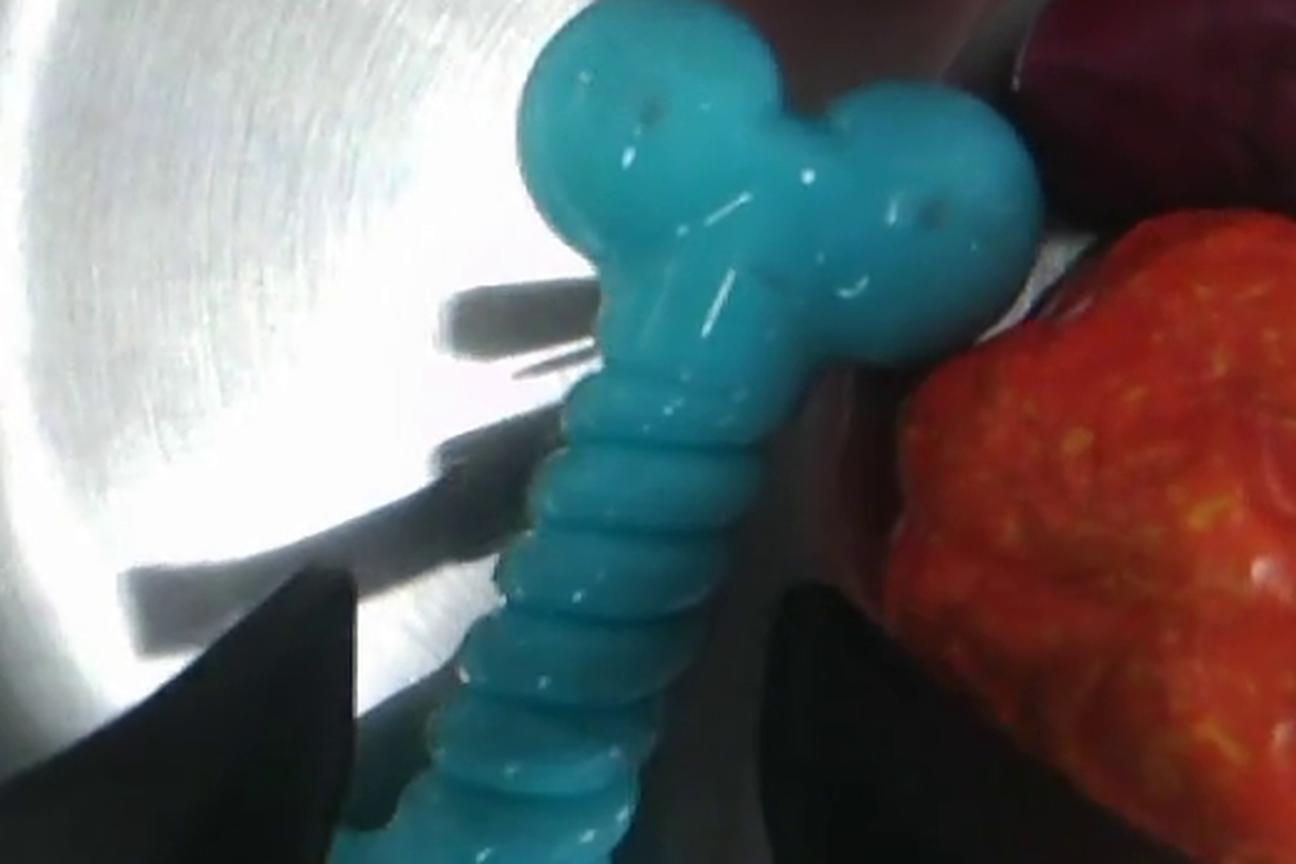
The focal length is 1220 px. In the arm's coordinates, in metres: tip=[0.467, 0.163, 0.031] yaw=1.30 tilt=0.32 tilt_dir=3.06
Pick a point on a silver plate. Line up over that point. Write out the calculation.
Silver plate: at (170, 294)
Where the gripper would land: (557, 668)
Error right in the picture ≈ -0.050 m
Error up in the picture ≈ 0.038 m
Picture right, in the arm's axes = (cos(yaw), sin(yaw)) = (cos(1.30), sin(1.30)) = (0.267, 0.964)
Picture up, in the arm's axes = (-sin(yaw), cos(yaw)) = (-0.964, 0.267)
Move = error right * picture right + error up * picture up = -0.050 * (0.267, 0.964) + 0.038 * (-0.964, 0.267) = (-0.050, -0.038) m
New position = tip + move = (0.467, 0.163) + (-0.050, -0.038) = (0.417, 0.125) m
Distance to move = sqrt((-0.050)^2 + (-0.038)^2) = 0.063 m
Lined up already (within 0.02 m)? 0.063 >= 0.02, so no
